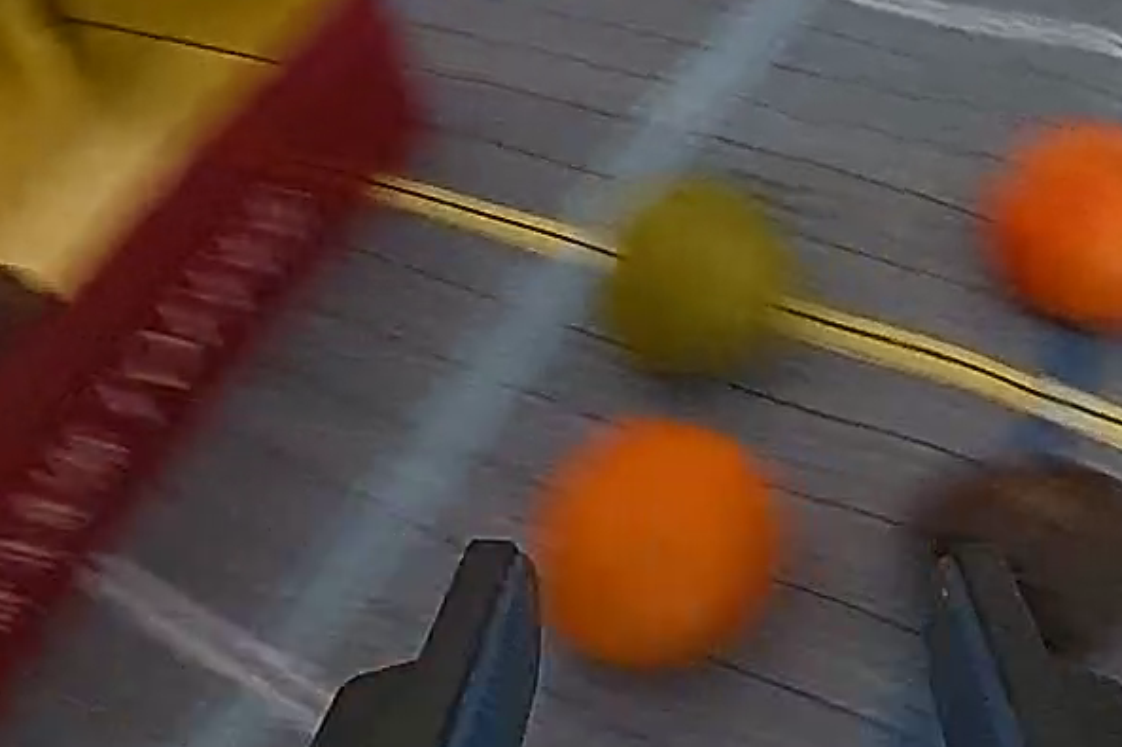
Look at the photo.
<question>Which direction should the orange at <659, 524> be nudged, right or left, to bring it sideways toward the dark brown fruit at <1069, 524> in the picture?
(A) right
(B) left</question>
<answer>(A)</answer>
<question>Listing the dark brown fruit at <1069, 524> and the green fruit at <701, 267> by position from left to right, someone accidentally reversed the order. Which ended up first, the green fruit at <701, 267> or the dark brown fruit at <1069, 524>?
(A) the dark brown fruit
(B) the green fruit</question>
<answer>(A)</answer>
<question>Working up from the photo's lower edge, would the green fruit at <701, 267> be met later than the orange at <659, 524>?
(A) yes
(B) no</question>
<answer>(A)</answer>
